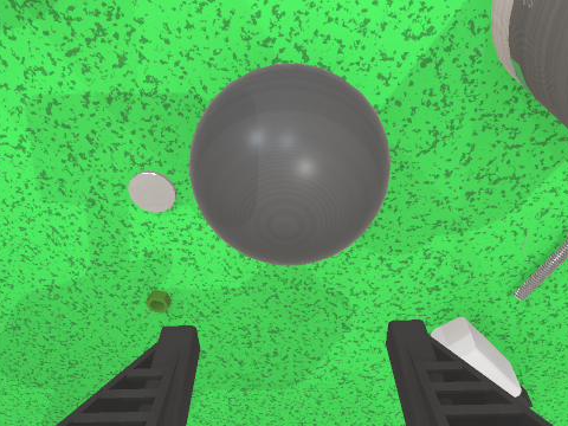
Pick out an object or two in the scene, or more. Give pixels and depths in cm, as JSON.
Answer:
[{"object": "ball", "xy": [289, 165], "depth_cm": 10.4}, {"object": "bolt", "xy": [554, 262], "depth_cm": 17.9}, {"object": "coin", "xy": [152, 191], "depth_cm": 17.3}, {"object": "plug", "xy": [481, 355], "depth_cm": 19.5}, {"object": "nut", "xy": [156, 304], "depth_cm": 21.1}]

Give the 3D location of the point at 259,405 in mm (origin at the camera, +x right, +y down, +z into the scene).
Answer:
(-14, 112, 260)

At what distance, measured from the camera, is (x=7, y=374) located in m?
0.26

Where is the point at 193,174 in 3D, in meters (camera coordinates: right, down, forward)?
(-0.024, -0.010, 0.120)

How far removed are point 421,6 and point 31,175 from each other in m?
0.15

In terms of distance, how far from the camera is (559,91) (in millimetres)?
100

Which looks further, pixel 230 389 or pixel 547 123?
pixel 230 389

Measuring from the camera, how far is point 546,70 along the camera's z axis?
103 millimetres

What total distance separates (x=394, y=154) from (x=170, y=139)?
0.08 m

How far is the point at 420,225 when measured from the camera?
179 millimetres

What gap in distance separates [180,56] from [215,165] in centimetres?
5.4

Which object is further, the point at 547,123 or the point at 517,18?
the point at 547,123

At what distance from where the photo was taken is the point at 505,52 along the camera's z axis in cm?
12.8

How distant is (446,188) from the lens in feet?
0.55

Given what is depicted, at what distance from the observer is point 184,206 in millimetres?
179

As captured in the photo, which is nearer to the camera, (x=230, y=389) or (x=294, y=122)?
(x=294, y=122)

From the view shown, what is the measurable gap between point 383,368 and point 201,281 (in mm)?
107

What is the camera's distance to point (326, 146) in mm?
105
